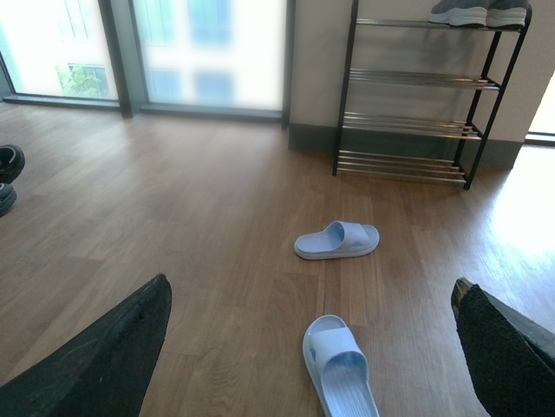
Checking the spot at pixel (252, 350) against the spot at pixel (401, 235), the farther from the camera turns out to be the spot at pixel (401, 235).
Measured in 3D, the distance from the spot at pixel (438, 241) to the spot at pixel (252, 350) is 24 inches.
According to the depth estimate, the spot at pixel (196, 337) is 27 inches from the camera.
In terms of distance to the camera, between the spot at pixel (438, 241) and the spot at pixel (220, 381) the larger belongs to the spot at pixel (438, 241).
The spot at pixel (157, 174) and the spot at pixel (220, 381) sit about 35 inches from each other.
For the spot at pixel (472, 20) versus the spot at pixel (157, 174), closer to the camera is the spot at pixel (472, 20).
